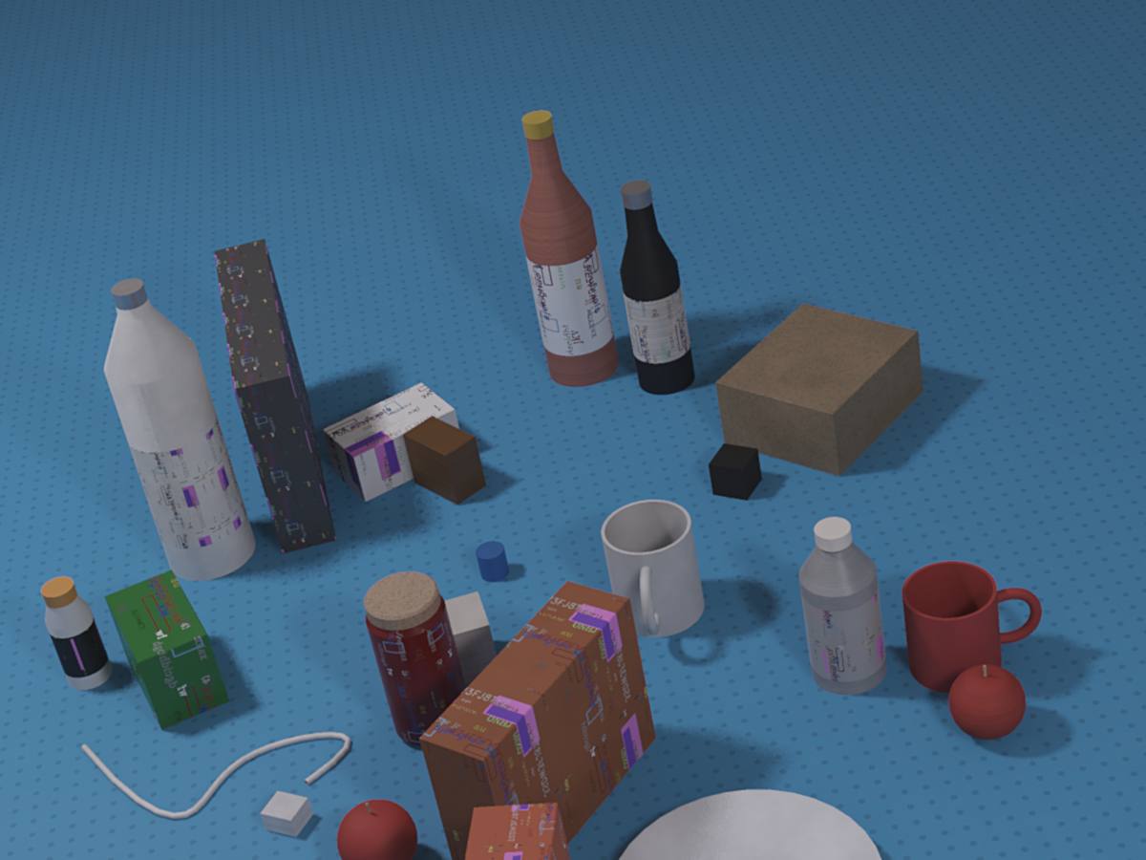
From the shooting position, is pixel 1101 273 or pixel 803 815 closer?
pixel 803 815

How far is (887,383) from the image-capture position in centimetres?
212.3

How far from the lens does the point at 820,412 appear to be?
2.06m

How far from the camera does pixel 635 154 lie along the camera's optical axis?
8.959 ft

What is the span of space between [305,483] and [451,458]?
0.15m

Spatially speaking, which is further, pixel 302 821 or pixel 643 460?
pixel 643 460

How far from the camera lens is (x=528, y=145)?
2176 mm

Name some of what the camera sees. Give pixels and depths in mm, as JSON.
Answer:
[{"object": "bottle", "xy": [74, 635], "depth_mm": 1974}]

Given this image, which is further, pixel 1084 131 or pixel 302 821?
pixel 1084 131

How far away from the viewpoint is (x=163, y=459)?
204.0cm

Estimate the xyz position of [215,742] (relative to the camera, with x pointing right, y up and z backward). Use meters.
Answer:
(-0.318, -0.278, -1.915)

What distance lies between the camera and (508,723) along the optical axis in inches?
64.54

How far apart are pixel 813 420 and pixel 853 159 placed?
649mm

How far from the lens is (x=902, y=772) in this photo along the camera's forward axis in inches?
68.72

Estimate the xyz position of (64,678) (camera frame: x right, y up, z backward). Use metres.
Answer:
(-0.478, -0.234, -2.027)

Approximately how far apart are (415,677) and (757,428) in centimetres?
49.1

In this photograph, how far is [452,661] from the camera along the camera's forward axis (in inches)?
72.09

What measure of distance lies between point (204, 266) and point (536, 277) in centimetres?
60.0
